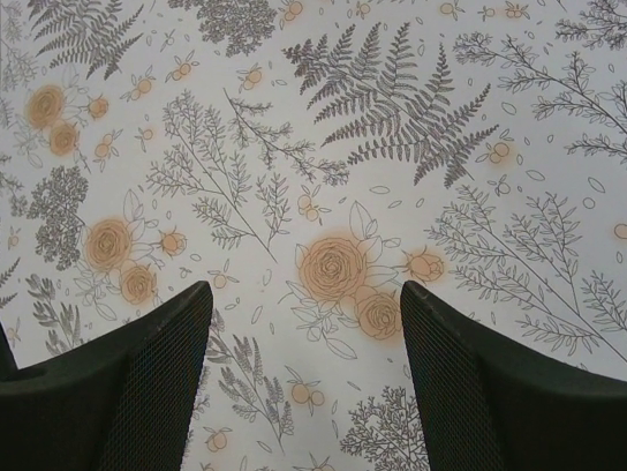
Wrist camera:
1. depth of point 88,376
a: 72mm
b: 110mm
c: 48mm
a
2. Judging from the image, how far is point 589,248 from point 362,52?
a: 44mm
b: 187mm
c: 91mm
d: 21mm
b
3. farther from camera: point 589,248 than point 210,29?
a: Yes
b: No
b
4. Which one's nearer, point 579,185 or point 362,52?
a: point 579,185
b: point 362,52
a
